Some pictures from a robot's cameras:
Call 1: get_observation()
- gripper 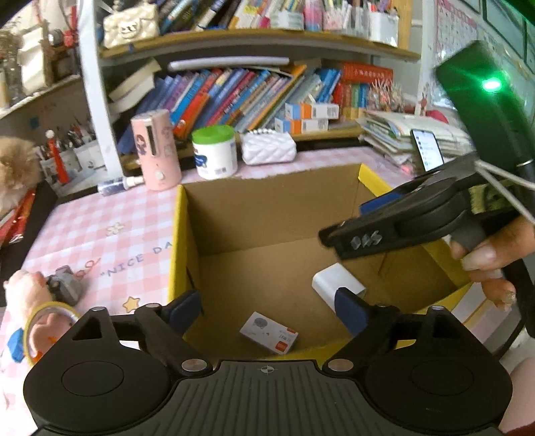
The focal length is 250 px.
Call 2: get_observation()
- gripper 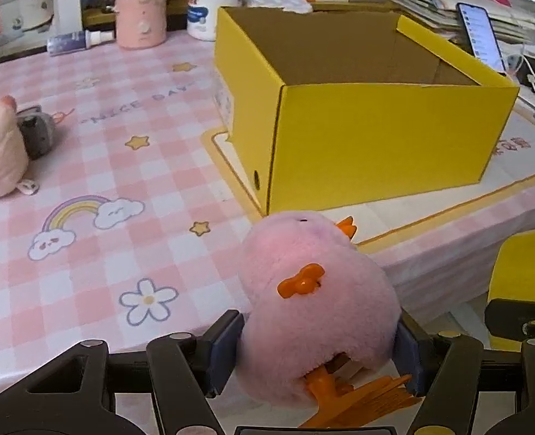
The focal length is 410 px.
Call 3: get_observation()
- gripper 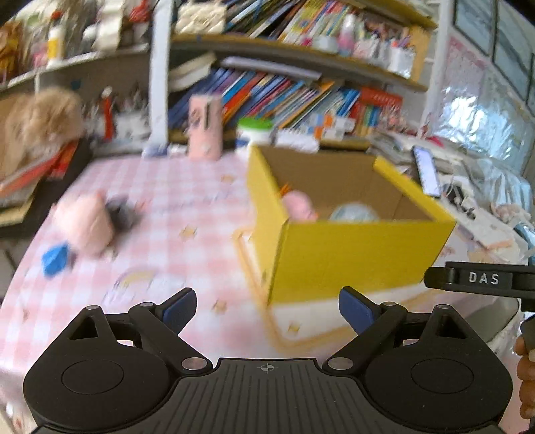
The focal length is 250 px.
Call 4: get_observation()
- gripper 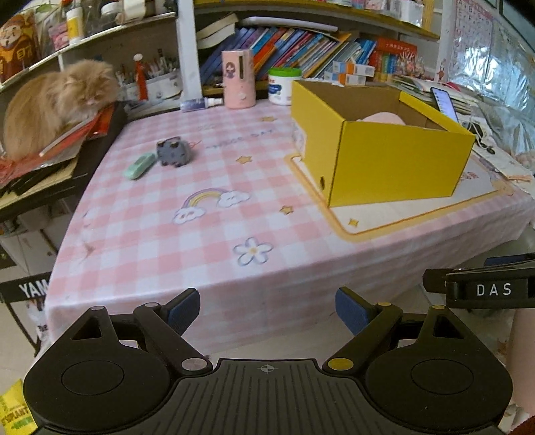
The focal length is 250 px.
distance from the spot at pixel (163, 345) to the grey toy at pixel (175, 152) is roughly 37.3 cm
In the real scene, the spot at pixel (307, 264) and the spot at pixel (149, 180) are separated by 28.9 cm, point to point.
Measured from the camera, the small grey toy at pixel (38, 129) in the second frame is 36.1 cm away.
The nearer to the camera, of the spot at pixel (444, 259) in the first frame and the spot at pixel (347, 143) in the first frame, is the spot at pixel (444, 259) in the first frame.
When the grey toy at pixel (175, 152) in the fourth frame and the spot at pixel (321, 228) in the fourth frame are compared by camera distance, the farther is the grey toy at pixel (175, 152) in the fourth frame.
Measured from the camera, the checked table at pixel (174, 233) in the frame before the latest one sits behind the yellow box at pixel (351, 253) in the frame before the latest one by 11.6 cm.
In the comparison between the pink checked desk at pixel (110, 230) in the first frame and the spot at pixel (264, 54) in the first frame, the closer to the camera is the pink checked desk at pixel (110, 230) in the first frame.
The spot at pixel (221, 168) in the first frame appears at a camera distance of 51.0 cm.
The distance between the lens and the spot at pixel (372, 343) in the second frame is 11.2 cm.
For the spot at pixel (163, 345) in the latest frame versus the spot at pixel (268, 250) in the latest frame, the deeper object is the spot at pixel (268, 250) in the latest frame.
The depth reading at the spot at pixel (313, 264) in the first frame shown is 34.0 cm.
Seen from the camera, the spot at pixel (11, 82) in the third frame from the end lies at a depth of 51.5 cm.
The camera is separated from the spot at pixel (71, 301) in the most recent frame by 21.1 cm.
